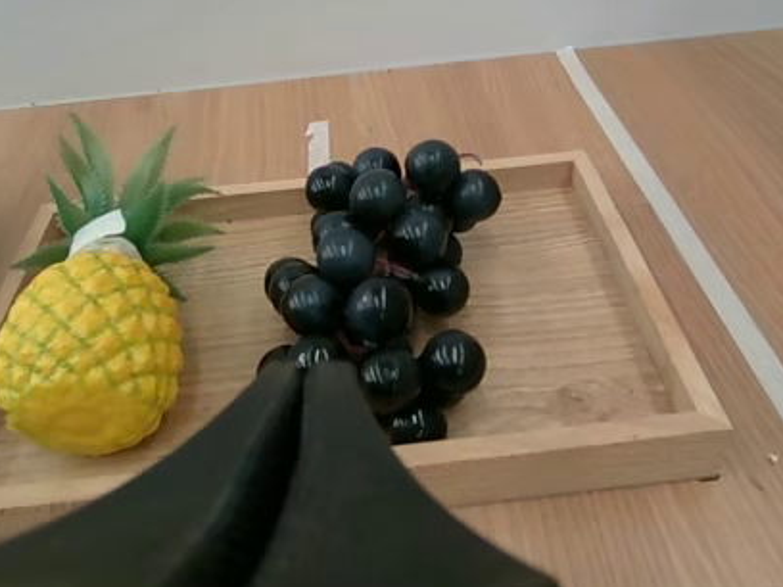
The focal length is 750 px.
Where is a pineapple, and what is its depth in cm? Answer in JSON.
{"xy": [91, 342], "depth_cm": 22.7}
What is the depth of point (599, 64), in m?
0.477
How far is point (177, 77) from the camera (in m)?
0.482
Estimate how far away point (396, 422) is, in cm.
23.8
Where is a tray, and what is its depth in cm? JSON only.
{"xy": [638, 444], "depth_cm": 22.7}
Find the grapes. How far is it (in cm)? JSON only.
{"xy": [384, 281], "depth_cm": 24.1}
